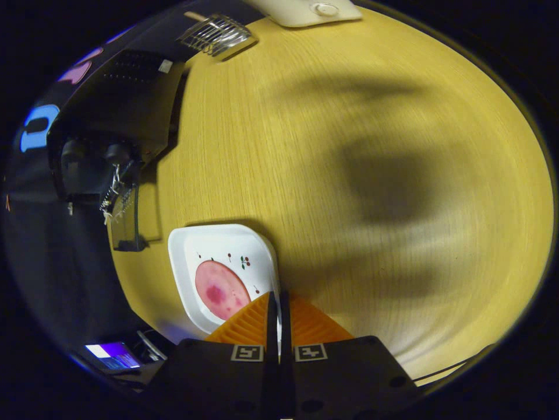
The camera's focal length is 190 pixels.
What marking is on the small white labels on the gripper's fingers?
Each label has a black-and-white square pattern, like a fiducial marker.

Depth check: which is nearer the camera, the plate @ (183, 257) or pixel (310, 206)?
Pixel (310, 206).

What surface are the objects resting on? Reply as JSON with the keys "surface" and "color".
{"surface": "wood-grain tabletop", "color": "light yellowish brown"}

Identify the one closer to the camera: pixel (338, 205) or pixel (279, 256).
Pixel (338, 205).

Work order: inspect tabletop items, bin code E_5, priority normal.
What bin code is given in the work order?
The bin code is E_5.

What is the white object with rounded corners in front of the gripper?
It is a shallow white dish or plate.

